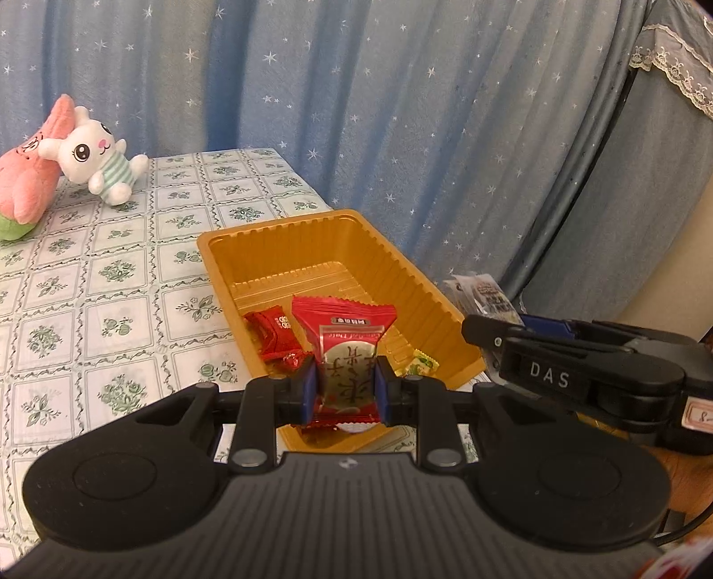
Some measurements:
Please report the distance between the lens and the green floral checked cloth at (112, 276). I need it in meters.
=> approximately 0.334 meters
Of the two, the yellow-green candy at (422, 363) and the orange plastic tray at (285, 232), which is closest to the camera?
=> the yellow-green candy
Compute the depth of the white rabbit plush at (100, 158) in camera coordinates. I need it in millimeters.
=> approximately 382 millimeters
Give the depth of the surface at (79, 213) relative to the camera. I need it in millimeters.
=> approximately 406 millimeters
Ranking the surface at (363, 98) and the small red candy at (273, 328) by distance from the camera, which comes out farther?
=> the surface at (363, 98)
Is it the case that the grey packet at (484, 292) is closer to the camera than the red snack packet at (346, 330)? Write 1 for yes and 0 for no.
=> 0
